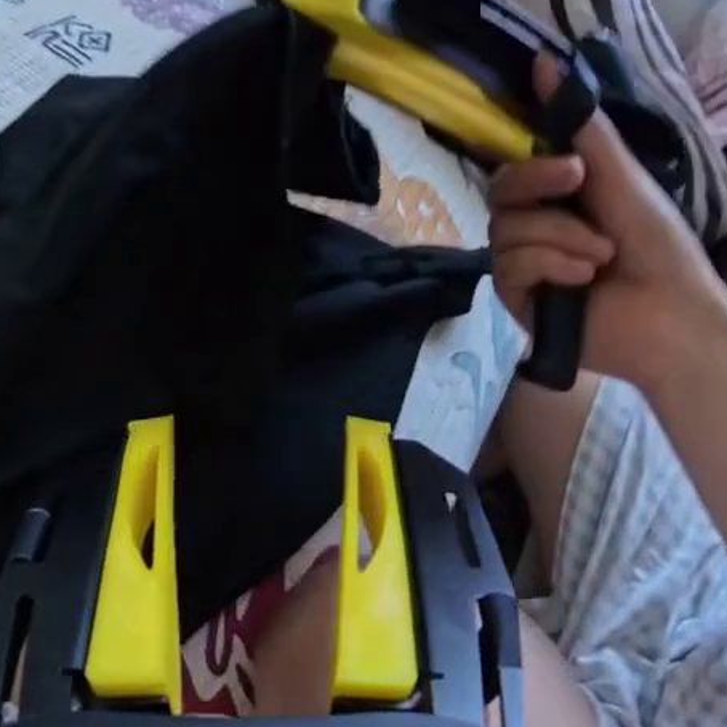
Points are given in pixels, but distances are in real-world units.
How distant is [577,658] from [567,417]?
208mm

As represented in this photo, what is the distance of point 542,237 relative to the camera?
18.1 cm

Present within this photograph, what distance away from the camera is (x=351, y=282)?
0.283 meters

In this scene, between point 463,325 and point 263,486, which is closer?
point 263,486

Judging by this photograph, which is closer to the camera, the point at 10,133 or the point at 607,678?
the point at 10,133

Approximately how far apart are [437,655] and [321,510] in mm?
175

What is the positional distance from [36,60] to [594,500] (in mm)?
544

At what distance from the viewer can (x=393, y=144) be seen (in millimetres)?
416

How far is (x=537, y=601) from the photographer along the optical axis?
1.241ft

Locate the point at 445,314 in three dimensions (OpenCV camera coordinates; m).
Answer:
(0.062, -0.036, 0.340)

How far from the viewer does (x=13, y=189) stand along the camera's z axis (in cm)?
15.6

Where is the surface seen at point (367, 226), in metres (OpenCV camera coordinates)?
(0.005, -0.102, 0.335)

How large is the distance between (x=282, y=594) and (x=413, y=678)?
17.6cm

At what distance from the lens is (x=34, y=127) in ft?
0.554

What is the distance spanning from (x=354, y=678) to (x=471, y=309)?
12.86 inches

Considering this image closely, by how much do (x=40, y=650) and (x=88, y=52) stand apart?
362mm

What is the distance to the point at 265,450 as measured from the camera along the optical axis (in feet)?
0.715

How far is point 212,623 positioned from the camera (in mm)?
186

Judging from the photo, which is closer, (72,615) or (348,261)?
(72,615)

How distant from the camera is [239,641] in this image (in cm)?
19.2

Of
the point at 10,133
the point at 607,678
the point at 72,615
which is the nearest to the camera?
the point at 72,615

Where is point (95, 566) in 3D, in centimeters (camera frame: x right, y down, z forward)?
(-4.7, 3.6, 6.6)

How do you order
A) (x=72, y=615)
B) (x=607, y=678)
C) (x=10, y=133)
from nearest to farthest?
(x=72, y=615)
(x=10, y=133)
(x=607, y=678)
